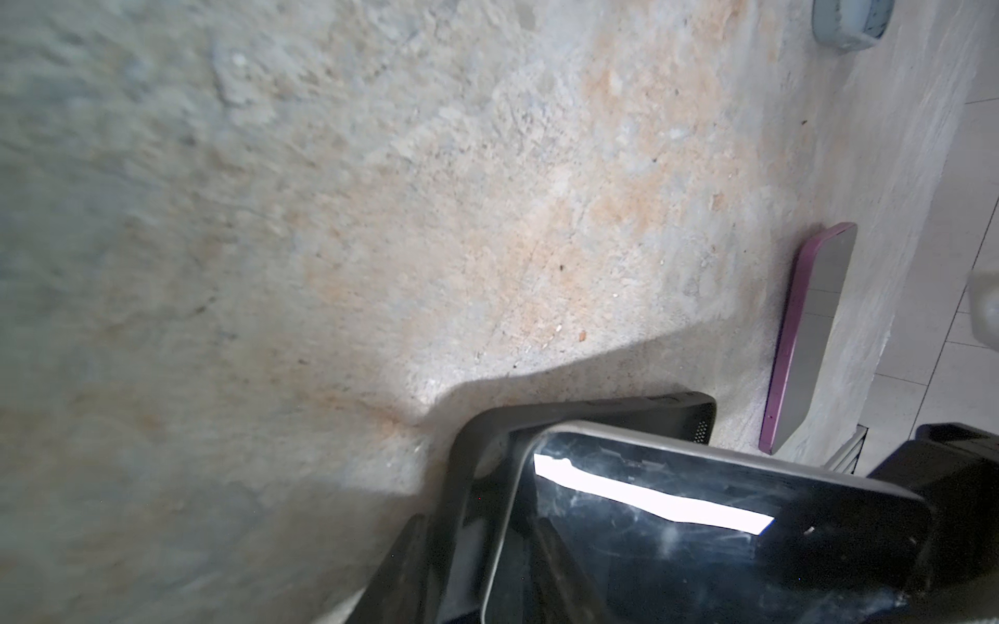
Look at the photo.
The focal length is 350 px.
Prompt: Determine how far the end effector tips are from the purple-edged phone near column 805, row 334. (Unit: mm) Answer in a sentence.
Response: From the end effector fingertips to the purple-edged phone near column 805, row 334 it is 254 mm.

